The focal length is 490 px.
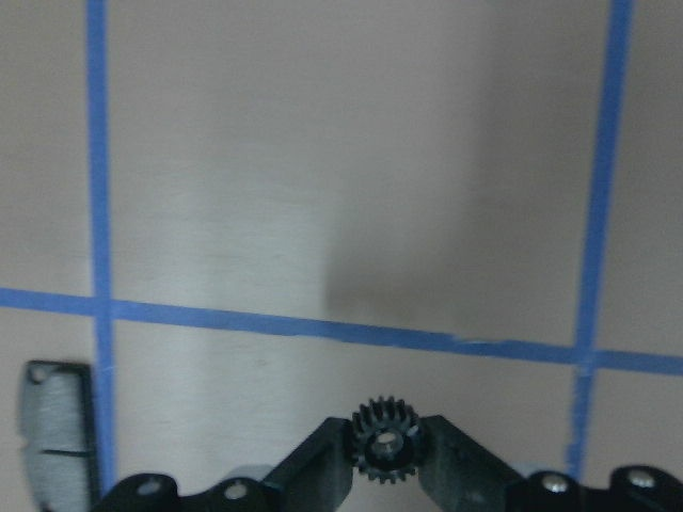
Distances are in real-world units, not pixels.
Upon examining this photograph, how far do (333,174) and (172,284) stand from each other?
3.72 inches

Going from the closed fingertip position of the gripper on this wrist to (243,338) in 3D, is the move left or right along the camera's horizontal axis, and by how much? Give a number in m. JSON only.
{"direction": "left", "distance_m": 0.062}

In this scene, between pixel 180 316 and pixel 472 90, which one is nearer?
pixel 472 90

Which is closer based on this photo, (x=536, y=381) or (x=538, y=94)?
(x=538, y=94)

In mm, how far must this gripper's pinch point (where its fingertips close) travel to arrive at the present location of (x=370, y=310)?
83

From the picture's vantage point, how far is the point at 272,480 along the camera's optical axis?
4.36 inches

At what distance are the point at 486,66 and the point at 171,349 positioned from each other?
7.83 inches

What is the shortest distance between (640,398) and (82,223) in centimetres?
28.3

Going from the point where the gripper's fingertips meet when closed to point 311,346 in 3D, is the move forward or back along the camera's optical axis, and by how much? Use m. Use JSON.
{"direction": "forward", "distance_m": 0.081}

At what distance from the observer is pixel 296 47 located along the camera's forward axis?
219 mm

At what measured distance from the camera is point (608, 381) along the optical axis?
0.781ft

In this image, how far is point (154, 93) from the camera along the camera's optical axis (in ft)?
0.739

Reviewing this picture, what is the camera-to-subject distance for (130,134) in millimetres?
229

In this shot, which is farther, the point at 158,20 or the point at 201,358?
the point at 201,358

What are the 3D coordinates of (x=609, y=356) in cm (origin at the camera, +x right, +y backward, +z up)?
(12.6, -23.6, -4.9)

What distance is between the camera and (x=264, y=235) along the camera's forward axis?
0.234 metres

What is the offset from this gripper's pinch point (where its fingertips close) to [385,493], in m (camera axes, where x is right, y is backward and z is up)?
(0.008, -0.087, -0.061)

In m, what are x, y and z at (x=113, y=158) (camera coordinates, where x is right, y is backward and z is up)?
(-0.109, -0.231, 0.045)

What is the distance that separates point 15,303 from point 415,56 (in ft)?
0.743

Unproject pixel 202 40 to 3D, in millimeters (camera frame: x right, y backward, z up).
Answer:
(-64, -220, 96)

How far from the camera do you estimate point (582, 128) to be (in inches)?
8.67

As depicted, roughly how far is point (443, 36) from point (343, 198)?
0.274 ft

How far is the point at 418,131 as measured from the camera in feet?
0.733

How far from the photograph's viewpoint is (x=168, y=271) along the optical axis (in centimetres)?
23.9

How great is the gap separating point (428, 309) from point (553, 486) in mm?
133
